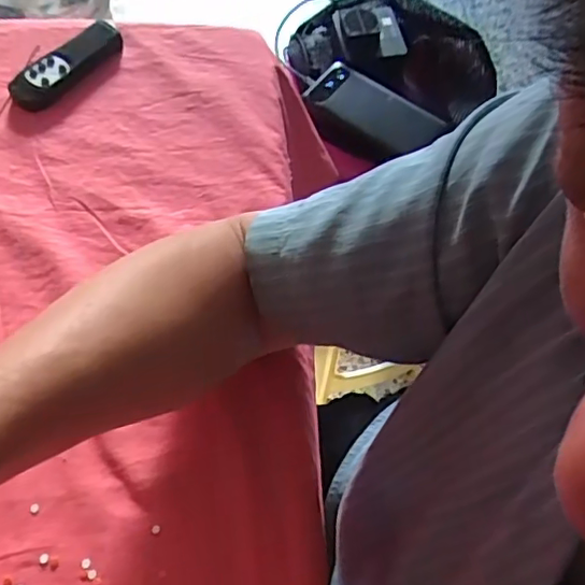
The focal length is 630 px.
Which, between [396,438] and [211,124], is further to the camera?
[211,124]

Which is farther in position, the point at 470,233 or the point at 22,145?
the point at 22,145

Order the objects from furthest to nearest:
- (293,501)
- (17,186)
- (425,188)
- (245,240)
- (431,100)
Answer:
(431,100), (17,186), (293,501), (245,240), (425,188)

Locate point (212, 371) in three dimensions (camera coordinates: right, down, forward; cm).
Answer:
(-4.9, 4.8, 38.3)

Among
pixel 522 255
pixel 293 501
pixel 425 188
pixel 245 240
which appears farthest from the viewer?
pixel 293 501

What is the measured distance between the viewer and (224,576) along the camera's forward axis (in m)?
0.396

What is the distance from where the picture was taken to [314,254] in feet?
1.158

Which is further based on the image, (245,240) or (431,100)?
(431,100)

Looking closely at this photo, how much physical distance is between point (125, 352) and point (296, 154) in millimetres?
382

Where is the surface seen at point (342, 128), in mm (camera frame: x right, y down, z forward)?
(54, -177, 676)

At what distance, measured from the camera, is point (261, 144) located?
551 mm

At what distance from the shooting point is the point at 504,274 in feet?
0.961

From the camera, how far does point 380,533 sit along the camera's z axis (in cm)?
42.0

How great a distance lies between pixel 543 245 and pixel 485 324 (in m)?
0.052

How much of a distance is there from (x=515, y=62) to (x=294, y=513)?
1701 mm

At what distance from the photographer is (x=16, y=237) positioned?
1.620 feet

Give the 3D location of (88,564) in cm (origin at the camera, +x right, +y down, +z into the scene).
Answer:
(-12.8, 17.0, 39.2)

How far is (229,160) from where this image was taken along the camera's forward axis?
0.542 metres

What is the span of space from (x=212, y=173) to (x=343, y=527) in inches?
11.99

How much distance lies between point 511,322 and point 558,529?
0.094 metres

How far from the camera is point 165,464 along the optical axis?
1.384 ft

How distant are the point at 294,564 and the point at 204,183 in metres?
0.305

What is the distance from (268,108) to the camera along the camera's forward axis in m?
0.573
